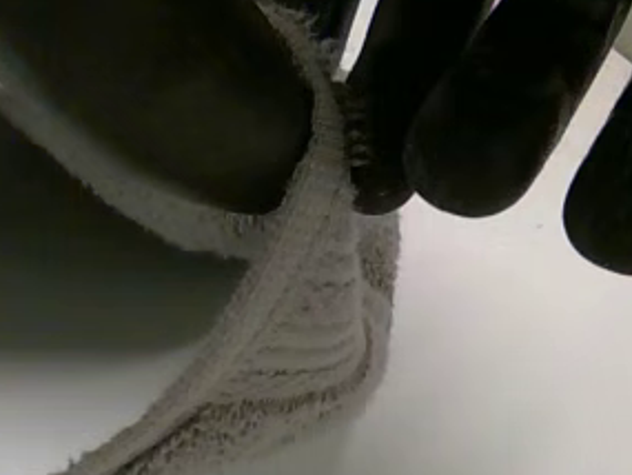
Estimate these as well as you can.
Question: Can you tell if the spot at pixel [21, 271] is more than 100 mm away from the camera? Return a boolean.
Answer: True

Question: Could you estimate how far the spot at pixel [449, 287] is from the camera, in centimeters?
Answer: 37.1 cm.

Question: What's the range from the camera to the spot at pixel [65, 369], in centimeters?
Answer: 27.0 cm.

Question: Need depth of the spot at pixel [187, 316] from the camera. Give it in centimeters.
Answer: 30.4 cm.

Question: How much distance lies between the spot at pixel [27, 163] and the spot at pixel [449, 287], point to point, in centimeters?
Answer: 17.5 cm.

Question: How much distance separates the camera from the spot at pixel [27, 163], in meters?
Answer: 0.328 m.

